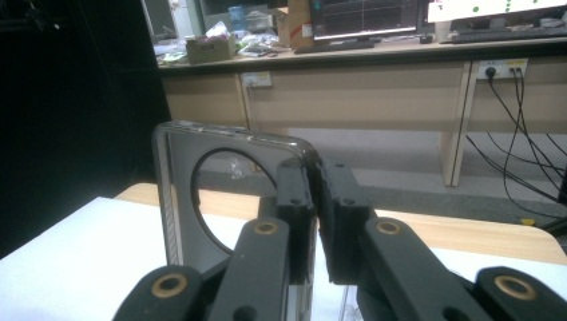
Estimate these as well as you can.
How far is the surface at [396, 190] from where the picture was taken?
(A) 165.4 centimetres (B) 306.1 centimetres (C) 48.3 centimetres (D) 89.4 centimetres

(A)

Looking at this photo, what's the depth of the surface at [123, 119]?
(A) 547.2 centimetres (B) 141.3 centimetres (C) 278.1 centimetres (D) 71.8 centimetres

(B)

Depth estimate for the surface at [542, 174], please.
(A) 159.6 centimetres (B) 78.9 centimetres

(A)

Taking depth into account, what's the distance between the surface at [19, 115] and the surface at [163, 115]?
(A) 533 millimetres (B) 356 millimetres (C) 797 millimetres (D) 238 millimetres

(A)

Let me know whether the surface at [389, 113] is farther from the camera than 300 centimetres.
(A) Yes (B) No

(B)

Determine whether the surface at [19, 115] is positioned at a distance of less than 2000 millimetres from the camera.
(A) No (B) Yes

(B)

